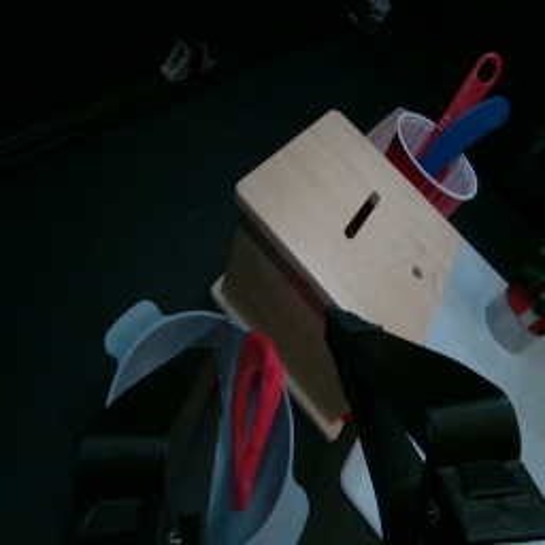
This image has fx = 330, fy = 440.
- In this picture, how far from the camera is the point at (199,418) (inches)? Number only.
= 3.8
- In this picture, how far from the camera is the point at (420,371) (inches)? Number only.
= 3.4
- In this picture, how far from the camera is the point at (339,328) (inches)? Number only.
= 5.1
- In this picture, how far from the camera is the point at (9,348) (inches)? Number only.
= 11.6
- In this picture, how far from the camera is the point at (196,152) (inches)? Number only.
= 18.8
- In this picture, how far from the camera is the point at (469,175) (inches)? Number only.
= 17.3
